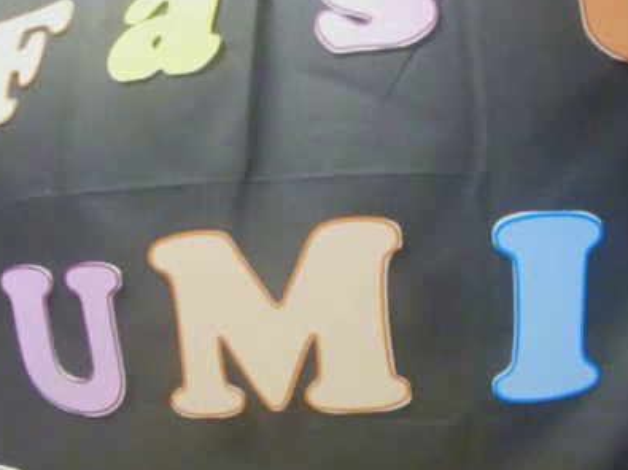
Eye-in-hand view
Question: please estimate depth for the point at [336, 77]
Answer: 71.1 centimetres.

Question: Depth reading at the point at [603, 456]?
Answer: 62.1 centimetres.

Question: Say how far the point at [336, 77] is from the point at [604, 232].
Answer: 46.1 centimetres.

Question: How far into the scene is the point at [62, 372], counting from the camera?
Answer: 78.8 centimetres.

Question: What's the depth of the point at [431, 434] in this frame?
Answer: 68.2 centimetres.

